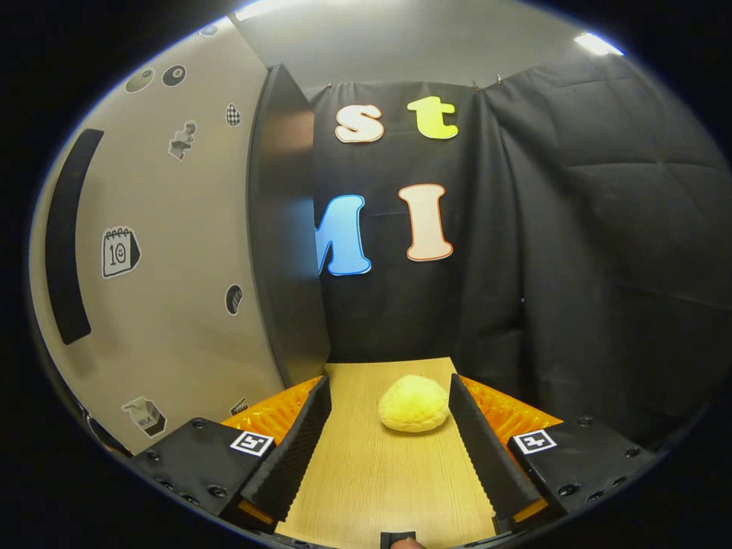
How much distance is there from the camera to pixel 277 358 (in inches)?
15.72

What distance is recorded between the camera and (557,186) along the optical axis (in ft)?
1.724

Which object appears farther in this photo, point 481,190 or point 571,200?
point 481,190

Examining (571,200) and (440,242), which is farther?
(440,242)

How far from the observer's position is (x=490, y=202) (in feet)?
2.489

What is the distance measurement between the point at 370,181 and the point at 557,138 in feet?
2.230

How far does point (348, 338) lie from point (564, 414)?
844 millimetres

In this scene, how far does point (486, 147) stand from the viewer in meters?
0.751

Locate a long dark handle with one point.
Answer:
(69, 236)

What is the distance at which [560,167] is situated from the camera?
1.621 ft

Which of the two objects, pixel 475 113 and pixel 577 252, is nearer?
pixel 577 252

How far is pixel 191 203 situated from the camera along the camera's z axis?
22.6cm

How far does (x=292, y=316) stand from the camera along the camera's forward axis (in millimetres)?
483

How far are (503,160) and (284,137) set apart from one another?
766mm

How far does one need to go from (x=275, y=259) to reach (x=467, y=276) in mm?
663

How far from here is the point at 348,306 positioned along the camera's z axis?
0.827 meters

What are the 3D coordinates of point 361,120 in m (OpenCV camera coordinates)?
(-0.035, -0.712, 0.802)

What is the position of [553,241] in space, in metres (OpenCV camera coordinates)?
(0.567, -0.121, 0.573)
